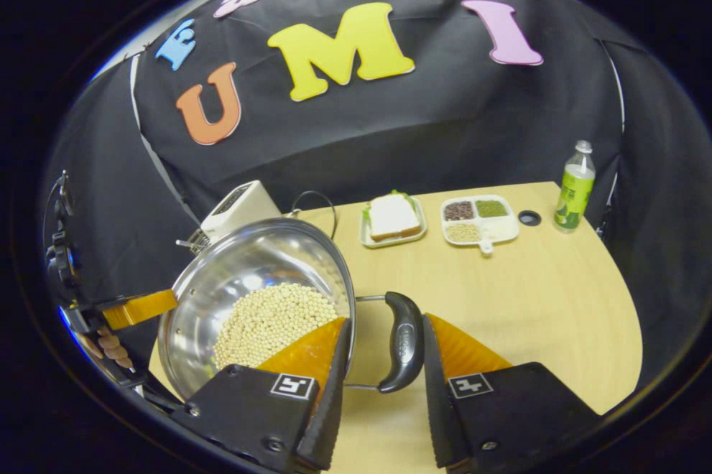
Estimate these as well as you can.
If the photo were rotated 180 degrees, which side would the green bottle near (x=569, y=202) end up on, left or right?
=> left
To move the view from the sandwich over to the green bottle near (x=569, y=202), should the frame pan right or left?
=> right
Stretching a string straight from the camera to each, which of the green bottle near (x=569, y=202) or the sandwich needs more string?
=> the sandwich
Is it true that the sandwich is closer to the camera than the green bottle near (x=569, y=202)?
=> no
